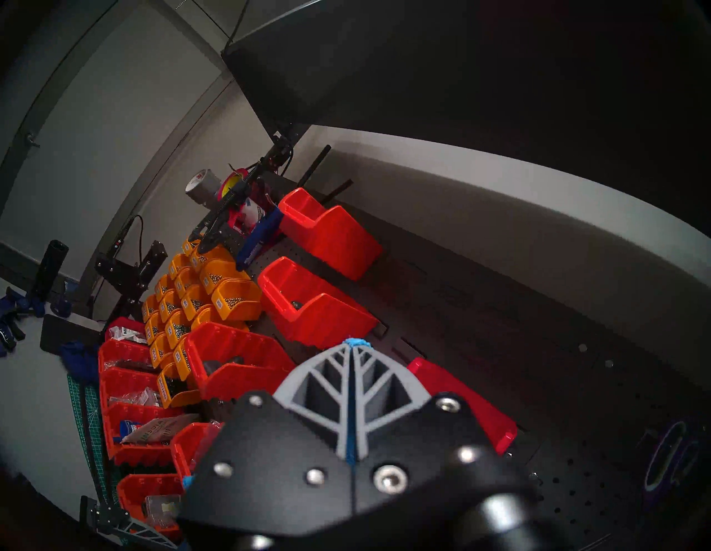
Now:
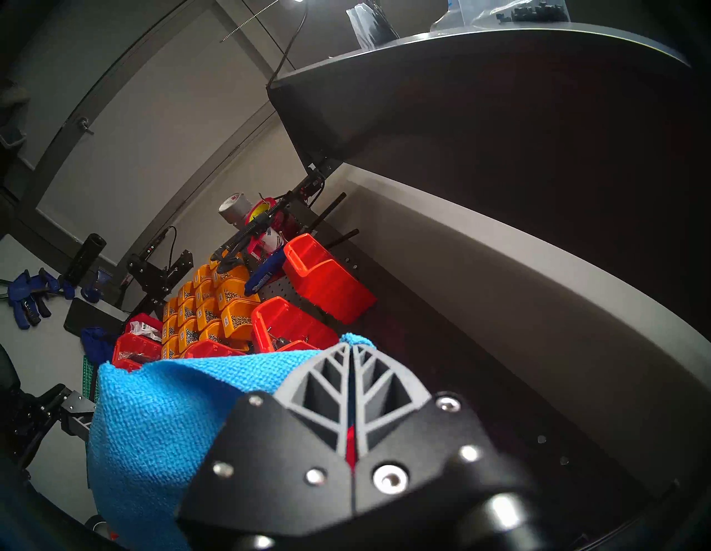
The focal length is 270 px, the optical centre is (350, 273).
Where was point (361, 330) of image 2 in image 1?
[372, 283]
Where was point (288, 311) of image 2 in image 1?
[297, 272]
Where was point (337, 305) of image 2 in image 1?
[344, 259]
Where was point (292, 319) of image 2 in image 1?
[302, 280]
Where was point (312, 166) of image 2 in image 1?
[278, 134]
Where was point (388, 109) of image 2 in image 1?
[371, 47]
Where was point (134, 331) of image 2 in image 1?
[115, 337]
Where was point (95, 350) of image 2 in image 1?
[78, 365]
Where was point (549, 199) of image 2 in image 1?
[550, 117]
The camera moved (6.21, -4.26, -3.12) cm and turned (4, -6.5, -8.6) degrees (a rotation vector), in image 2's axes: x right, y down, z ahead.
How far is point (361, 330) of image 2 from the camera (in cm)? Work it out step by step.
Match in image 1: (372, 283)
Lens distortion: small
With the camera's turn undone = (372, 283) rotated by (-4, 6.5, 8.6) degrees = (400, 308)
Disparity in x = 400 − 361 = 39 px
Pixels from centre = 400 − 350 = 50 px
Depth = (focal length × move right − pixels from centre × move ahead) / disparity = (270 × 6.21 − 50 × (-3.12)) / 39 = (1676.7 − (-156)) / 39 = 1832.7 / 39 = 47.0 cm
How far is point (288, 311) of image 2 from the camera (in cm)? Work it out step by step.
Match in image 1: (297, 272)
Lens distortion: small
With the camera's turn undone = (297, 272) rotated by (-4, 6.5, 8.6) degrees = (327, 285)
Disparity in x = 327 − 288 = 39 px
Pixels from centre = 327 − 350 = -23 px
Depth = (focal length × move right − pixels from centre × move ahead) / disparity = (270 × 6.21 − (-23) × (-3.12)) / 39 = (1676.7 − 71.76) / 39 = 1604.94 / 39 = 41.2 cm
